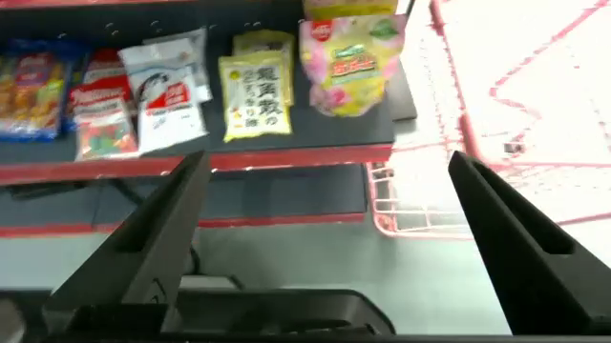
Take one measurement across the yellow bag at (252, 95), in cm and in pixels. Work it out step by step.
Real size ≈ 12.2 cm
Edges: (223, 98), (283, 92)
Size in the image = sqrt((283 - 223)^2 + (98 - 92)^2) = 60 px
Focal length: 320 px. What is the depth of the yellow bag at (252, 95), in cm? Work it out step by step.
Depth = focal length * real size / size in the image = 320 * 12.2 / 60 = 65.1 cm
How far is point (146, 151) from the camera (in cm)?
62.6
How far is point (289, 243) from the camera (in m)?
1.046
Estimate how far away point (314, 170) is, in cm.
103.1
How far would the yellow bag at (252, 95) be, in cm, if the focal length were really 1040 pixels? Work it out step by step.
Depth = focal length * real size / size in the image = 1040 * 12.2 / 60 = 211.5 cm
